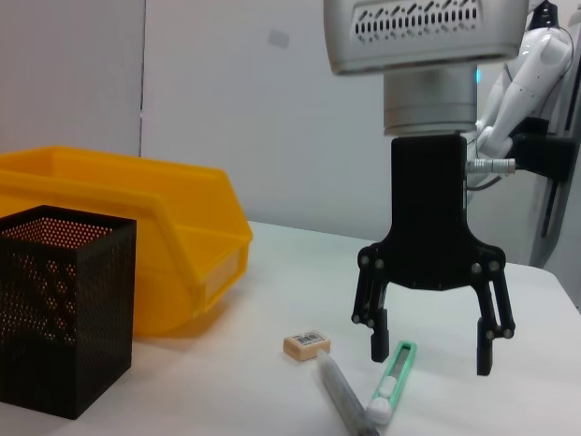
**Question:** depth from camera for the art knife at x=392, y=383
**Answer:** 40.4cm

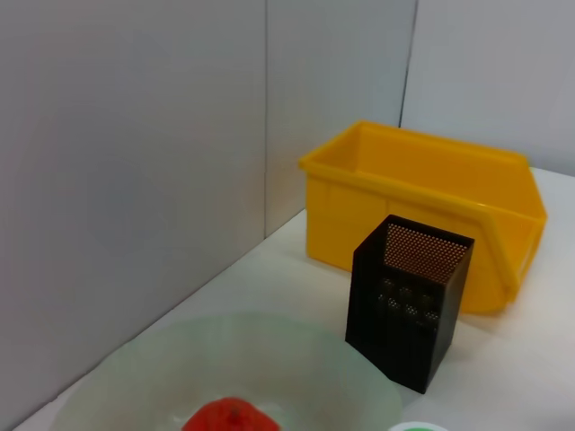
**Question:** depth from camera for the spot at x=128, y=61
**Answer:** 38.8cm

